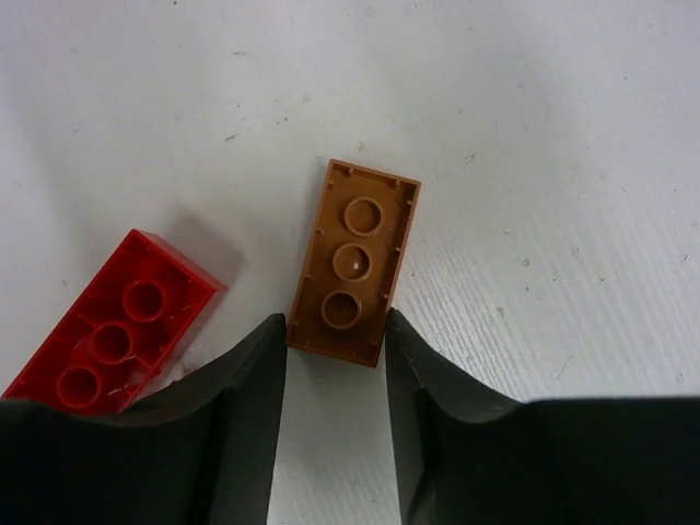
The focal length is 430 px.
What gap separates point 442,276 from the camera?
156 mm

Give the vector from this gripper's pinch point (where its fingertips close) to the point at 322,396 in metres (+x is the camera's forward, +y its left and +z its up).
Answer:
(0.003, 0.005, -0.027)

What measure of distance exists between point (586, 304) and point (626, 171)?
52 mm

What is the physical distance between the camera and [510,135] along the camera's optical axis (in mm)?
158

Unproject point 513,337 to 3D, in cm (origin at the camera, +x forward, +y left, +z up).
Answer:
(15.6, -5.8, -2.6)

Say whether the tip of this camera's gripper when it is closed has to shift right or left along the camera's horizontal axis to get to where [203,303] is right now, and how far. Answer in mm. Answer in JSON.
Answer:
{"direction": "left", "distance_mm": 39}

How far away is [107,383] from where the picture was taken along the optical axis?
0.128m

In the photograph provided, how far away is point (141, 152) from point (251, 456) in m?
0.114

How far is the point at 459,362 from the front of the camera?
15.5 cm

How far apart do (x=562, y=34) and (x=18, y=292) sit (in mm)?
218

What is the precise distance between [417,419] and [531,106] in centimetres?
13.4

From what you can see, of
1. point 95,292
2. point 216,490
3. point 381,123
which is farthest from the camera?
point 381,123

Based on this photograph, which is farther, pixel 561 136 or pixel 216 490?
pixel 561 136

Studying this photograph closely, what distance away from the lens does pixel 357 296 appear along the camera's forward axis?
0.477 ft

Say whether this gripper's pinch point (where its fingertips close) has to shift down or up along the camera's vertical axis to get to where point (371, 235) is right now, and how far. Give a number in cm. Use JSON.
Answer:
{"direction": "up", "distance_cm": 2.9}

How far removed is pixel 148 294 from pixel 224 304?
0.088ft

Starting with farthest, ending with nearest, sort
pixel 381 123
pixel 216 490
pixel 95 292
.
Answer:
pixel 381 123 → pixel 95 292 → pixel 216 490

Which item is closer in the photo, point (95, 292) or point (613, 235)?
point (95, 292)

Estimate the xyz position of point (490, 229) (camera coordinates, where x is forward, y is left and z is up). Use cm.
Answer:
(15.7, -5.0, 1.3)

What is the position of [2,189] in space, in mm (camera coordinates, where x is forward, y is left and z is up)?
(149, 122, 26)

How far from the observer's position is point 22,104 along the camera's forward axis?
0.150 m

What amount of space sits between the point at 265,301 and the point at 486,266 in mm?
80

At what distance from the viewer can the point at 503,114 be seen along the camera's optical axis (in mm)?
159

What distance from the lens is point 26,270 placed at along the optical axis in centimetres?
14.9

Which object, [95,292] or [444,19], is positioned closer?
[95,292]

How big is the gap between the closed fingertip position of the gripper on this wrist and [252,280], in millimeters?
33

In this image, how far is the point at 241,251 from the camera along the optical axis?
152mm
